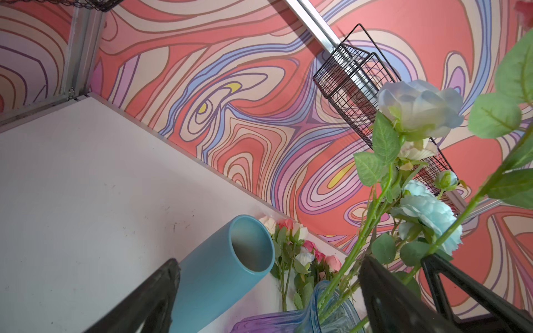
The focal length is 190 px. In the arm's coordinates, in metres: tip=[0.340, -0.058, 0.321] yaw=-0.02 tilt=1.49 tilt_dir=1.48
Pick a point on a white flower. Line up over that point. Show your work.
White flower: at (424, 109)
Where the gripper would land: below the image
Gap right in the image ≈ 0.103 m
Gap up in the image ≈ 0.139 m
Image right, in the arm's axes = (cos(yaw), sin(yaw)) = (cos(-0.02), sin(-0.02)) = (1.000, -0.020)
Image up, in the arm's axes = (-sin(yaw), cos(yaw)) = (0.020, 1.000)
Move = gap right * image right + gap up * image up = 0.103 * (1.000, -0.020) + 0.139 * (0.020, 1.000) = (0.106, 0.137) m
Goal = tip + move = (0.340, -0.058) + (0.106, 0.137) = (0.446, 0.079) m
Distance to move = sqrt(0.106^2 + 0.137^2) = 0.173 m
Lined up to begin with (within 0.02 m)? 0.173 >= 0.02, so no
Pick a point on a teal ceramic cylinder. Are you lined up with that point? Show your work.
Teal ceramic cylinder: at (232, 260)
Where the gripper would land: below the image
Gap right in the image ≈ 0.034 m
Gap up in the image ≈ 0.062 m
Image right, in the arm's axes = (cos(yaw), sin(yaw)) = (cos(-0.02), sin(-0.02)) = (1.000, -0.020)
Image up, in the arm's axes = (-sin(yaw), cos(yaw)) = (0.020, 1.000)
Move = gap right * image right + gap up * image up = 0.034 * (1.000, -0.020) + 0.062 * (0.020, 1.000) = (0.035, 0.061) m
Goal = tip + move = (0.340, -0.058) + (0.035, 0.061) = (0.375, 0.003) m
Distance to move = sqrt(0.035^2 + 0.061^2) = 0.070 m
Lined up (within 0.02 m)? 0.070 >= 0.02, so no
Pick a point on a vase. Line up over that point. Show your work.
Vase: at (298, 322)
Where the gripper would land: below the image
Gap right in the image ≈ 0.169 m
Gap up in the image ≈ 0.049 m
Image right, in the arm's axes = (cos(yaw), sin(yaw)) = (cos(-0.02), sin(-0.02)) = (1.000, -0.020)
Image up, in the arm's axes = (-sin(yaw), cos(yaw)) = (0.020, 1.000)
Move = gap right * image right + gap up * image up = 0.169 * (1.000, -0.020) + 0.049 * (0.020, 1.000) = (0.170, 0.046) m
Goal = tip + move = (0.340, -0.058) + (0.170, 0.046) = (0.510, -0.012) m
Distance to move = sqrt(0.170^2 + 0.046^2) = 0.176 m
Lined up to begin with (within 0.02 m)? 0.176 >= 0.02, so no
